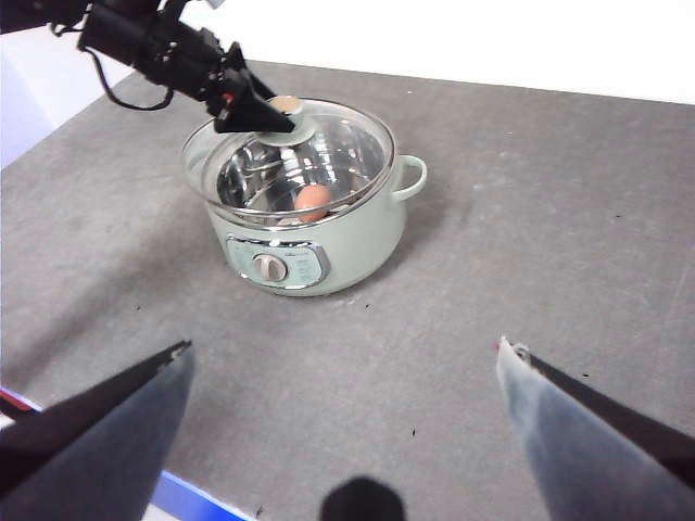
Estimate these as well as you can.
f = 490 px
The fingertips would draw level with the pot at (358, 255) after a forward move of 399 millimeters.
The fingertips would draw level with the blue strip at (197, 494) after a forward move of 241 millimeters.
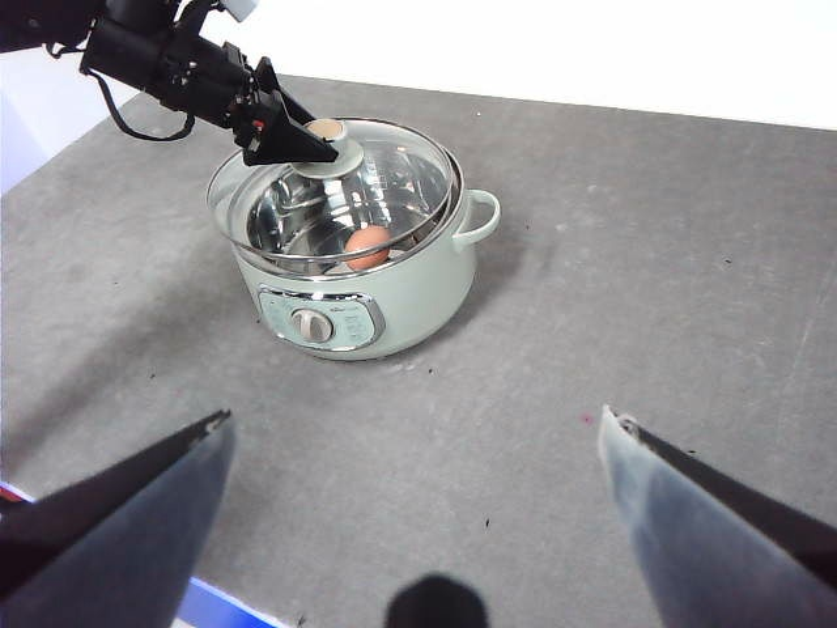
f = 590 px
The fingertips would draw level with the pot at (419, 301) after a forward move of 394 millimeters.
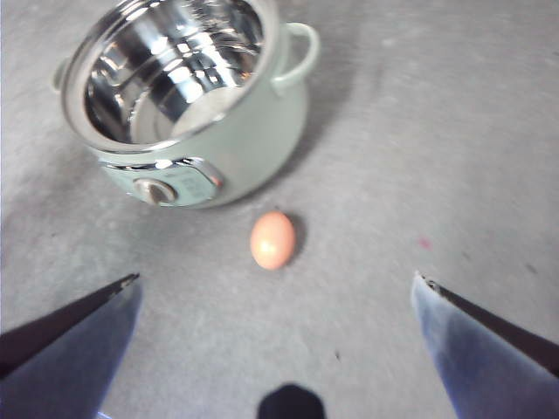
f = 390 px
The fingertips would draw level with the egg after a forward move of 227 millimeters.
